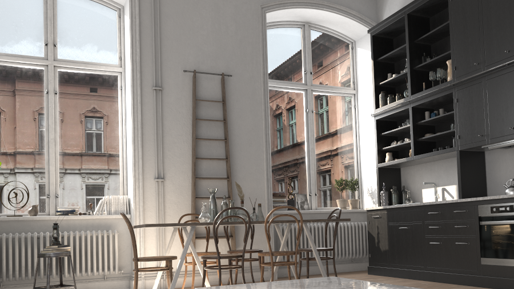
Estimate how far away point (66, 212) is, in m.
6.18
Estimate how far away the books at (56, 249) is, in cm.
562.5
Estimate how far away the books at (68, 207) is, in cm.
621.3
